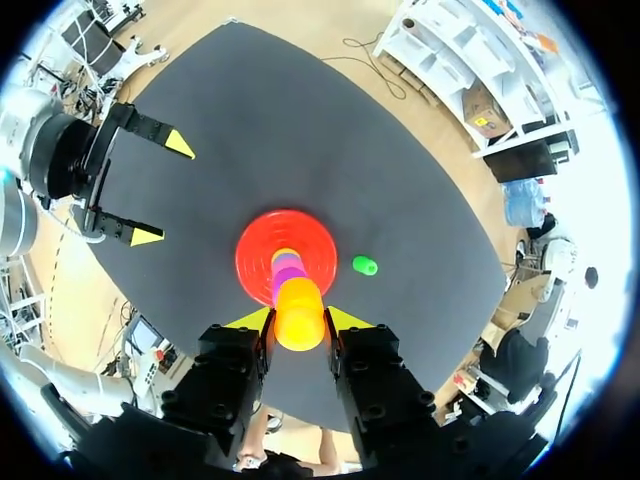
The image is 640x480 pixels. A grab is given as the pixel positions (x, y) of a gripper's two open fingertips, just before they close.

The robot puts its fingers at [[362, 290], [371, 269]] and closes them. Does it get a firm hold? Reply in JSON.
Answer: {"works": false, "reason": "finger_hits_object"}

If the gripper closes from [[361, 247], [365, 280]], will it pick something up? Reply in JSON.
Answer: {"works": true}

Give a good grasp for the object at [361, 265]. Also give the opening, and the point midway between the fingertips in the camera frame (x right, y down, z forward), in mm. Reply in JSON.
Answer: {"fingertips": [[357, 276], [369, 252]], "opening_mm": 46, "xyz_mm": [97, 54, 354]}

